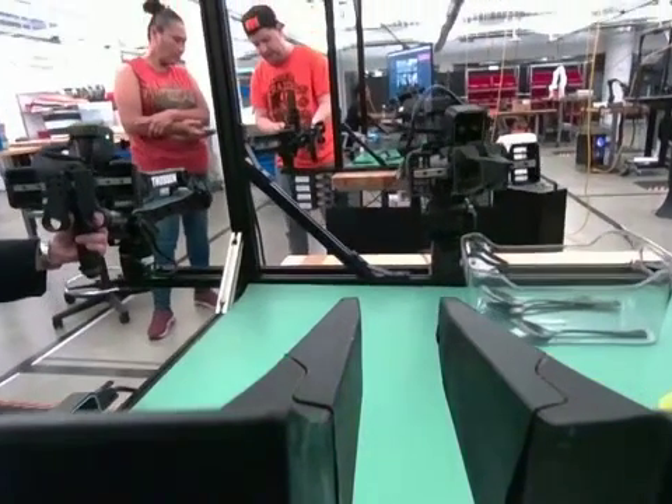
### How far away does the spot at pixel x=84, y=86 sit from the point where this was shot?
Roughly 4654 mm

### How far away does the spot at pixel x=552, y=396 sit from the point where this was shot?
Roughly 61 mm

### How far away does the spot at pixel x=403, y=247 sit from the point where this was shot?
Roughly 2064 mm

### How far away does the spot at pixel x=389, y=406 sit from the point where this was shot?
Roughly 485 mm

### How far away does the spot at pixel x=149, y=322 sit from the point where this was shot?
Roughly 2757 mm

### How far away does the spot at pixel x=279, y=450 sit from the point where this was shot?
Roughly 34 mm

